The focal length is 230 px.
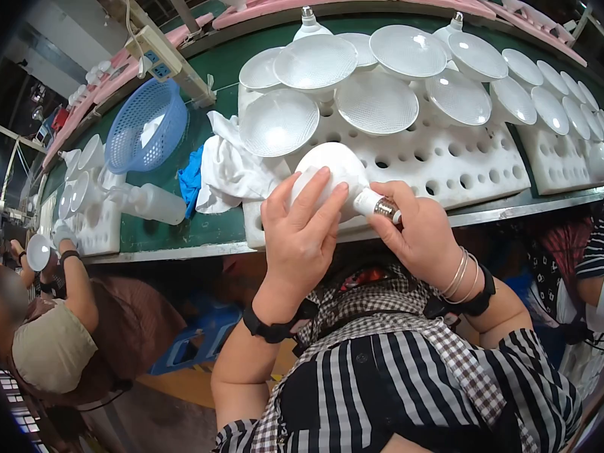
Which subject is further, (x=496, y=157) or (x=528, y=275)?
(x=528, y=275)

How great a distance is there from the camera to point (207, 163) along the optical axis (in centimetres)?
36.3

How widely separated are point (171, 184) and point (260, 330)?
1.258 ft

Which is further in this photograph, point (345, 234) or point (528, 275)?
point (528, 275)

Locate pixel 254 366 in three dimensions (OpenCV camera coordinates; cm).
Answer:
(-6.7, 19.0, 27.0)

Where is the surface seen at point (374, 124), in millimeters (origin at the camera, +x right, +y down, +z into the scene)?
(95, -134, 272)

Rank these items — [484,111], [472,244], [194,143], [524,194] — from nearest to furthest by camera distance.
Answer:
[484,111] < [524,194] < [194,143] < [472,244]

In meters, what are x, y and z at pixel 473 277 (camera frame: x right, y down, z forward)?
(0.200, 0.061, 0.213)

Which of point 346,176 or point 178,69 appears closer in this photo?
point 346,176

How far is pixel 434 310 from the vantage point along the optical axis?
0.854 feet

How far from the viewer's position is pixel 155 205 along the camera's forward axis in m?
0.362

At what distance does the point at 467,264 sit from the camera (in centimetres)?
21.6

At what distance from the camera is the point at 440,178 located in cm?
32.4

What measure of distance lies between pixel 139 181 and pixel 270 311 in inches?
19.74

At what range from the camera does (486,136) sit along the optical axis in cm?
31.1

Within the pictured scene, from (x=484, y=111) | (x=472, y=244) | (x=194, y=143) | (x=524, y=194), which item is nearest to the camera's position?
(x=484, y=111)

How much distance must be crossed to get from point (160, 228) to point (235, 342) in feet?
1.071

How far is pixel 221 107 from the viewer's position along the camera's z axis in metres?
0.474

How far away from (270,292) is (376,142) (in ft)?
0.935

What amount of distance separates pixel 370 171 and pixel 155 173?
0.494 m

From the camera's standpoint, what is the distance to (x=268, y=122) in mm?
306

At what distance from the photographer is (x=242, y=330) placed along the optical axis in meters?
0.289

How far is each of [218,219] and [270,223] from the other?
215mm
